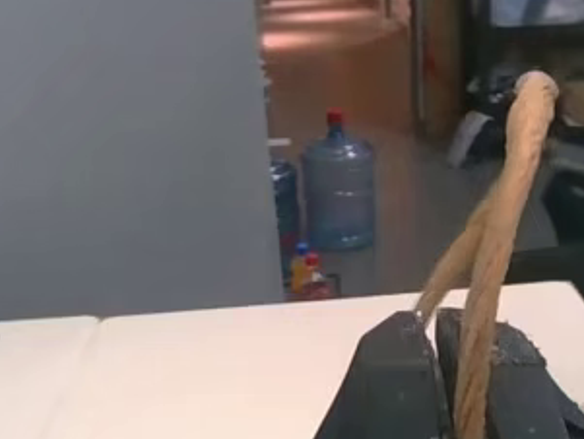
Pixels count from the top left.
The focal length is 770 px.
[request] Please tell me the depth of the point at column 509, row 414 as seen from the camera.
a: 6.6 cm
b: 3.5 cm
[reply] a
[request] Tell me how far into the scene the point at column 361, row 364 sits, measured from the camera.
a: 32.2 cm
b: 7.7 cm
c: 3.7 cm
d: 15.7 cm
[reply] b
[request] the depth at the point at column 563, row 303?
a: 109.0 cm
b: 62.3 cm
[reply] b
